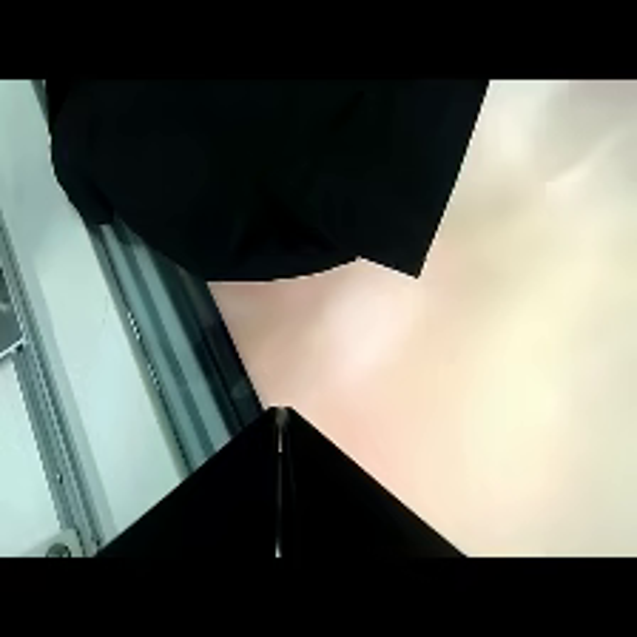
The z-distance from the camera to the surface at [72, 319] is 53.9 cm.
Between the surface at [72, 300] and the surface at [32, 482], the distance is 15.1 cm.
The z-distance from the camera to the surface at [112, 376] is 51.1 cm.
The surface at [189, 385] appears at a camera distance of 49.1 cm.
